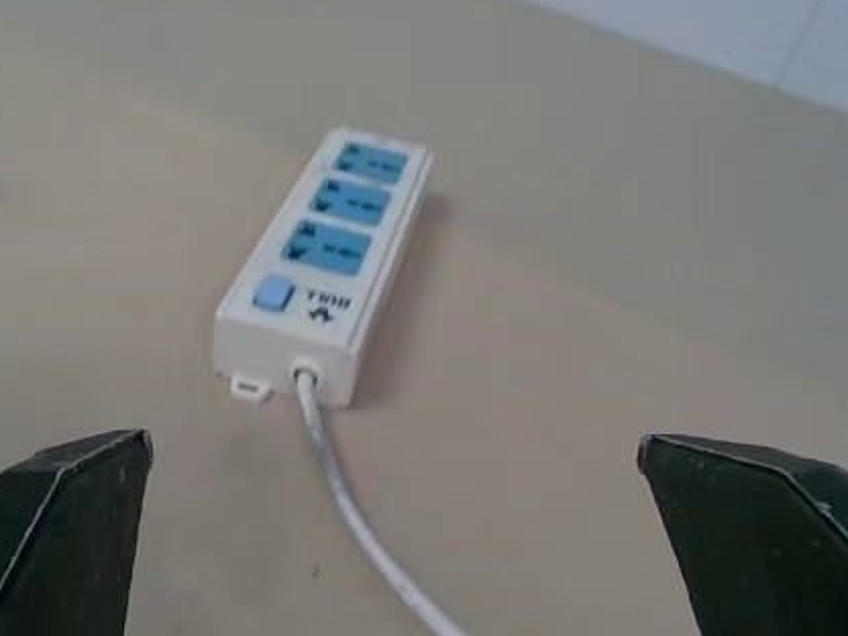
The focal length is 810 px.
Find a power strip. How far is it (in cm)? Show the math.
Position in the image: (300, 306)
Opposite edges: (257, 245), (386, 291)
Apparent span = √((386 − 257)² + (291 − 245)²) = 137 px
True span ≈ 5.7 cm
Distance = focal length × true span ÷ apparent span = 810 × 5.7 ÷ 137 = 33.7 cm
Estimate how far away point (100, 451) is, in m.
0.087
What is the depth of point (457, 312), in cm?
38.0
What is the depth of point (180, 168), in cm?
42.9
